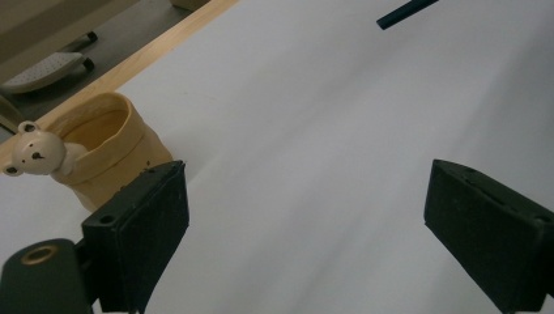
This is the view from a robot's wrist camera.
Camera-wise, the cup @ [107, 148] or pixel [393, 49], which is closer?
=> cup @ [107, 148]
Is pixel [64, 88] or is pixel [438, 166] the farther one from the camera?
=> pixel [64, 88]
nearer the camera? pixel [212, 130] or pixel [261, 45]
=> pixel [212, 130]
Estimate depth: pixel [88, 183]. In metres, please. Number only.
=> 0.20
